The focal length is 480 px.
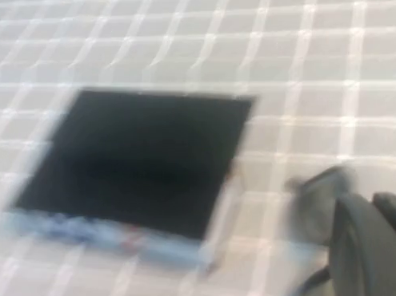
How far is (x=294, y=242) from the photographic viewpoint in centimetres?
34.2

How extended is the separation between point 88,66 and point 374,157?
0.312m

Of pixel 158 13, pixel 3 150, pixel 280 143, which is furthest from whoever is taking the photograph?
pixel 158 13

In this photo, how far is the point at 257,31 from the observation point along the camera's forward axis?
504 mm

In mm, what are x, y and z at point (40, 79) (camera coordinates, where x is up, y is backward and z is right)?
(76, -527, -173)

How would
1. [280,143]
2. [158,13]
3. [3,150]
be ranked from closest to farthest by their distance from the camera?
1. [280,143]
2. [3,150]
3. [158,13]

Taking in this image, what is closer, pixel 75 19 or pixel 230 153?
pixel 230 153

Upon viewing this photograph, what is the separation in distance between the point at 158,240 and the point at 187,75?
0.202 metres

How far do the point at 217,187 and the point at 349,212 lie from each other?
241mm

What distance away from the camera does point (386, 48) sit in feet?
1.474

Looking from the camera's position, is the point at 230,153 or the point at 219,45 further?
the point at 219,45

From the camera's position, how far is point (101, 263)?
0.358m

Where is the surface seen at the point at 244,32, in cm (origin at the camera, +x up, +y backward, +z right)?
(12.1, -50.7, 4.9)

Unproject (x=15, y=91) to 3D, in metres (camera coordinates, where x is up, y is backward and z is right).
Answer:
(0.062, -0.522, -0.200)

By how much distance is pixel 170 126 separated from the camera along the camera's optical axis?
0.386 metres

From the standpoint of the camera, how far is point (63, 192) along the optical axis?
1.230ft

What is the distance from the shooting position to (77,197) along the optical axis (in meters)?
0.368

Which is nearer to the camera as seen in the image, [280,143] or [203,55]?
[280,143]

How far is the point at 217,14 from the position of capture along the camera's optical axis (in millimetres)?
539

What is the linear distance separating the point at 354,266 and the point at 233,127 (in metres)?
0.282

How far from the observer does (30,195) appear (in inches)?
15.02

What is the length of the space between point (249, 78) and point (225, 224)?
16.2 centimetres

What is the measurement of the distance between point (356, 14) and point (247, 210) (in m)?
0.250
